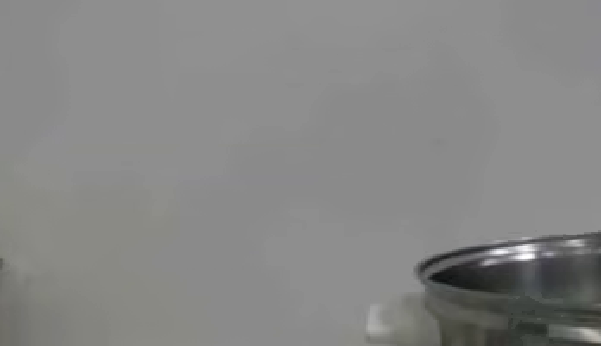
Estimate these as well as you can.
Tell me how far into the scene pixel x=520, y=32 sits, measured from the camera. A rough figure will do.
607 mm
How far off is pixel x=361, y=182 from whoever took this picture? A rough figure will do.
615 mm
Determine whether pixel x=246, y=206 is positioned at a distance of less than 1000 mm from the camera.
Yes
